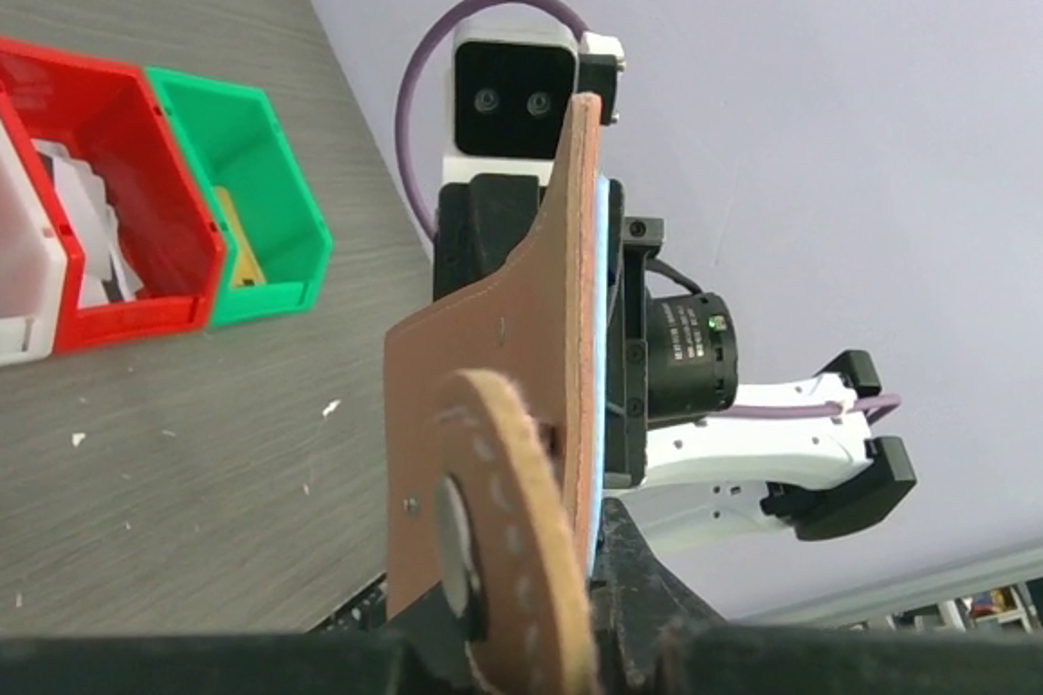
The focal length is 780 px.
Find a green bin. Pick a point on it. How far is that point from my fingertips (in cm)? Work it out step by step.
Where the fingertips would meet: at (562, 495), depth ≈ 14.9 cm
Green bin: at (222, 118), depth ≈ 62.8 cm
Forward = object depth - fingertip depth = 62.8 - 14.9 = 47.9 cm
Right of the fingertips ≈ -28.3 cm
Down from the fingertips ≈ -24.8 cm
Total distance = sqrt(forward^2 + right^2 + down^2) = sqrt(47.9^2 + (-28.3)^2 + (-24.8)^2) = 60.9 cm
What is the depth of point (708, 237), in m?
0.86
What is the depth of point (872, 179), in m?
0.80
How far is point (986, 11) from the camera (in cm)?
73.7
